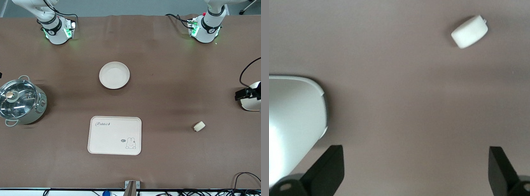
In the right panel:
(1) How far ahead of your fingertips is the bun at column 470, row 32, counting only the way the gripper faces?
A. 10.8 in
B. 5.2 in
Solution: A
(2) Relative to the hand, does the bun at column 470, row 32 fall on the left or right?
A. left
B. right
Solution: B
